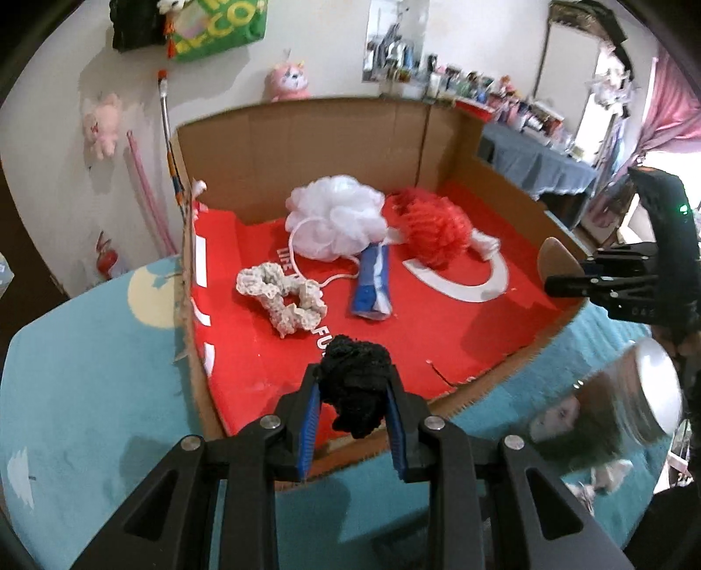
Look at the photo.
> Estimate the distance from the camera to pixel (x=268, y=118). [mm] Digits only.
204
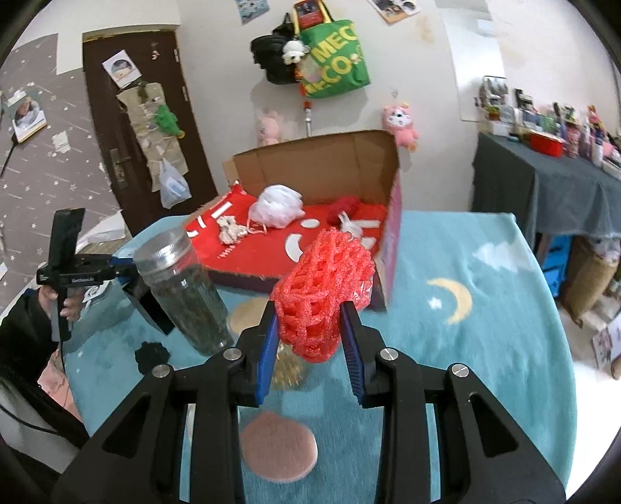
> Estimate the distance from the camera to pixel (x=429, y=394). [mm] Digits only.
57
